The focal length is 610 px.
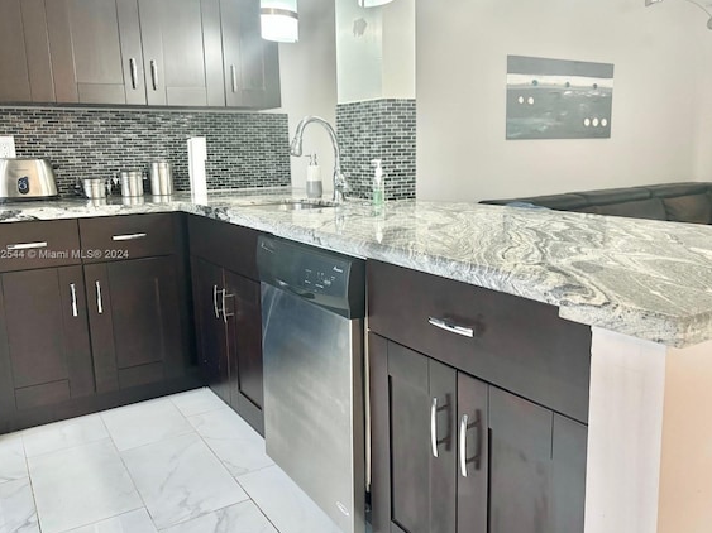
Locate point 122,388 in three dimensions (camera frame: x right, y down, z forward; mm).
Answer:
(-1019, 532, 2689)

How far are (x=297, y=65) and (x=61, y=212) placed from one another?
1.62 m

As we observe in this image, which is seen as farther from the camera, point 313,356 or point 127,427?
point 127,427

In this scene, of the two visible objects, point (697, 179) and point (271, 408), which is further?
point (697, 179)

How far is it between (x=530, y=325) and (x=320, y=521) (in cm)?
112

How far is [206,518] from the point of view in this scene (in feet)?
6.17

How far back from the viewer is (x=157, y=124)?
3.16m

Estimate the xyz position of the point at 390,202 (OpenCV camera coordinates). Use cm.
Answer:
(14, -26, 250)

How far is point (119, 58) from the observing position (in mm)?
2795

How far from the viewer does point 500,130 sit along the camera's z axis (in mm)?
4065

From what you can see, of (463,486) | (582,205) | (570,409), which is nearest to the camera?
(570,409)

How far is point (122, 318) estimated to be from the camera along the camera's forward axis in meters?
2.64

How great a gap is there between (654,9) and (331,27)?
9.28 ft

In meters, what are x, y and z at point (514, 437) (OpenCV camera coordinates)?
(0.30, 0.32, 1.14)

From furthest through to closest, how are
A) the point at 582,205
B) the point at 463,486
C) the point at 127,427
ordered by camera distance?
the point at 582,205 > the point at 127,427 > the point at 463,486

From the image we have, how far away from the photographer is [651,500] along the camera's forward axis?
0.87 metres

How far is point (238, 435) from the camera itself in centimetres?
241

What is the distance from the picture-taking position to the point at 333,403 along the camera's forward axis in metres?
1.65

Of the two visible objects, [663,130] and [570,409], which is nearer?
[570,409]

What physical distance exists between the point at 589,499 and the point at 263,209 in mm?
1585

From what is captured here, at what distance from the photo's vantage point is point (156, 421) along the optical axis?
2.56m

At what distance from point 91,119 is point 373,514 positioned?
2366mm

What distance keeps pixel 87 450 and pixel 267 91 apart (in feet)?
6.27
